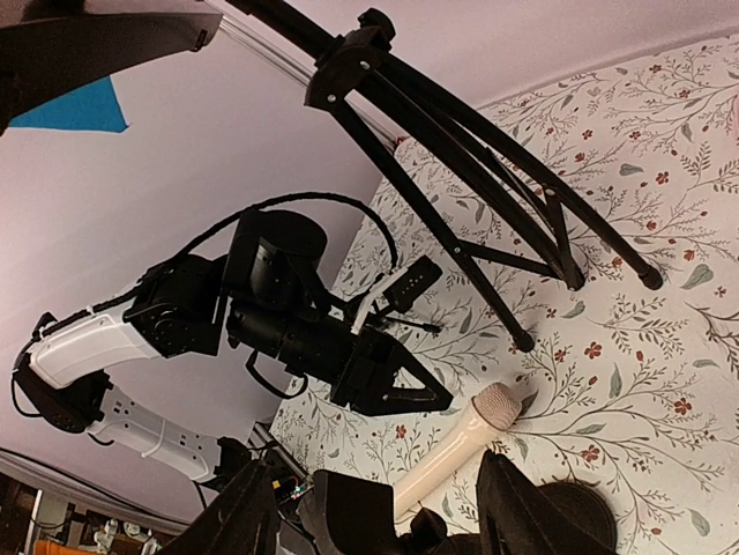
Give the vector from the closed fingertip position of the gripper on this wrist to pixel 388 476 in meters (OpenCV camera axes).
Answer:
(0.020, 0.195, 0.349)

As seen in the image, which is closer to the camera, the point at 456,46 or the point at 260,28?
the point at 456,46

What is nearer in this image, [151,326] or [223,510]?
[223,510]

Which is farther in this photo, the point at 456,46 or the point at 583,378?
the point at 456,46

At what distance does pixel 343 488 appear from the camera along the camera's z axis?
0.538ft

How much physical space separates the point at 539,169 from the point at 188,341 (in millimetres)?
293

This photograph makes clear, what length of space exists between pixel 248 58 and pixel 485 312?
739 mm

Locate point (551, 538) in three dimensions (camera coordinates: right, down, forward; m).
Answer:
(0.032, 0.047, 0.055)

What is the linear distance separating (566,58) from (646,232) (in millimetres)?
358

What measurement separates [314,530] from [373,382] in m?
0.158

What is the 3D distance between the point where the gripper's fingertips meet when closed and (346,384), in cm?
20.8

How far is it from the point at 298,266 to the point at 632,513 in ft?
1.071

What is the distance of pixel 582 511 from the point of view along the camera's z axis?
0.245 meters

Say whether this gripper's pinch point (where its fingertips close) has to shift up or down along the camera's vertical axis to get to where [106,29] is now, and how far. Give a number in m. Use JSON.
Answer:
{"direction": "up", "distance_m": 0.167}

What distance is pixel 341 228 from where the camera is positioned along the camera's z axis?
2.967 ft

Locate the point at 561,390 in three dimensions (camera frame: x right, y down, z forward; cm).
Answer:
(17.9, 10.8, 33.1)

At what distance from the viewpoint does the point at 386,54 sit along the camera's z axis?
202mm

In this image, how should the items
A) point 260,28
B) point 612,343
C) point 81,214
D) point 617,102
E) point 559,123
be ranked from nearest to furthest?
1. point 612,343
2. point 617,102
3. point 559,123
4. point 81,214
5. point 260,28

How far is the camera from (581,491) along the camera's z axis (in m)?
0.259

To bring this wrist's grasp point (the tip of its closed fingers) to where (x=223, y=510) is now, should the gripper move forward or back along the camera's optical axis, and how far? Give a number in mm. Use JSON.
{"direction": "back", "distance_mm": 26}

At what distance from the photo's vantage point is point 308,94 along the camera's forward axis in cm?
22.4

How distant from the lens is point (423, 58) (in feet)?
2.144

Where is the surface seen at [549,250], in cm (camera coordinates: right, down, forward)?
(15.9, -2.3, 33.0)

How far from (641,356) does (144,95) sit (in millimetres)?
892

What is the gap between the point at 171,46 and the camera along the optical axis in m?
0.231

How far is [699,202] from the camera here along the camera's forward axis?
0.286 m

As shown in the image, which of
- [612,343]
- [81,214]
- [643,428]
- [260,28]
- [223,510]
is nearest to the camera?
[223,510]
